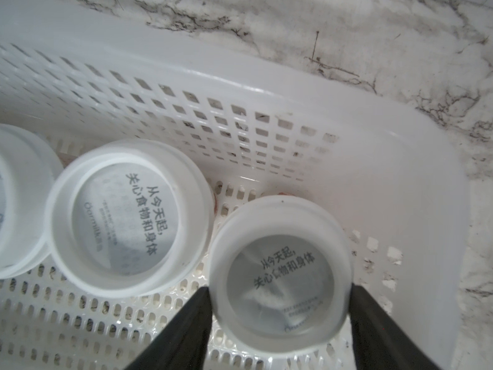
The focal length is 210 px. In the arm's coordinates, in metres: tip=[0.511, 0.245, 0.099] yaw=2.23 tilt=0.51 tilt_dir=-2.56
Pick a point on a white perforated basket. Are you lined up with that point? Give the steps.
White perforated basket: at (89, 78)
Where the gripper would land: (271, 250)
Gap right in the picture ≈ -0.090 m
Gap up in the picture ≈ 0.095 m
Picture right, in the arm's axes = (cos(yaw), sin(yaw)) = (cos(2.23), sin(2.23)) = (-0.612, 0.790)
Picture up, in the arm's axes = (-sin(yaw), cos(yaw)) = (-0.790, -0.612)
Move = gap right · picture right + gap up · picture up = -0.090 · (-0.612, 0.790) + 0.095 · (-0.790, -0.612) = (-0.020, -0.129) m
New position = tip + move = (0.511, 0.245) + (-0.020, -0.129) = (0.491, 0.116) m
Distance to move = √((-0.020)² + (-0.129)²) = 0.131 m
Lined up (within 0.02 m)? 0.131 ≥ 0.02, so no
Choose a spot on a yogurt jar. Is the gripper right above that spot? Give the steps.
Yogurt jar: at (128, 212)
Where the gripper would land: (271, 250)
Gap right in the picture ≈ -0.069 m
Gap up in the picture ≈ 0.036 m
Picture right, in the arm's axes = (cos(yaw), sin(yaw)) = (cos(2.23), sin(2.23)) = (-0.612, 0.790)
Picture up, in the arm's axes = (-sin(yaw), cos(yaw)) = (-0.790, -0.612)
Move = gap right · picture right + gap up · picture up = -0.069 · (-0.612, 0.790) + 0.036 · (-0.790, -0.612) = (0.014, -0.077) m
New position = tip + move = (0.511, 0.245) + (0.014, -0.077) = (0.525, 0.168) m
Distance to move = √(0.014² + (-0.077)²) = 0.078 m
Lined up (within 0.02 m)? 0.078 ≥ 0.02, so no
